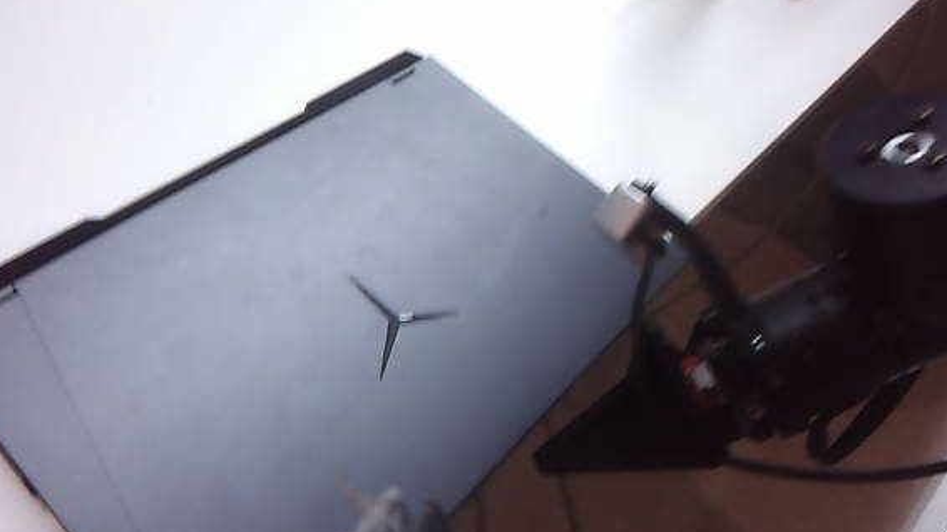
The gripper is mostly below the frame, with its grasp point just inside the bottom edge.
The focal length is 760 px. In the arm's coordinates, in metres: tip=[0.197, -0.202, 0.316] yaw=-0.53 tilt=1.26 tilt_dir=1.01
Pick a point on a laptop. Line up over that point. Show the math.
Laptop: at (355, 303)
Spot straight below the gripper: below the image
Offset right in the image ≈ -0.036 m
Offset up in the image ≈ 0.226 m
Image right, in the arm's axes = (cos(yaw), sin(yaw)) = (cos(-0.53), sin(-0.53)) = (0.863, -0.506)
Image up, in the arm's axes = (-sin(yaw), cos(yaw)) = (0.506, 0.863)
Move = offset right * image right + offset up * image up = -0.036 * (0.863, -0.506) + 0.226 * (0.506, 0.863) = (0.083, 0.213) m
Target = tip + move = (0.197, -0.202) + (0.083, 0.213) = (0.280, 0.011) m
Distance to move = sqrt(0.083^2 + 0.213^2) = 0.229 m
Lined up before moving (within 0.02 m)? 0.229 >= 0.02, so no
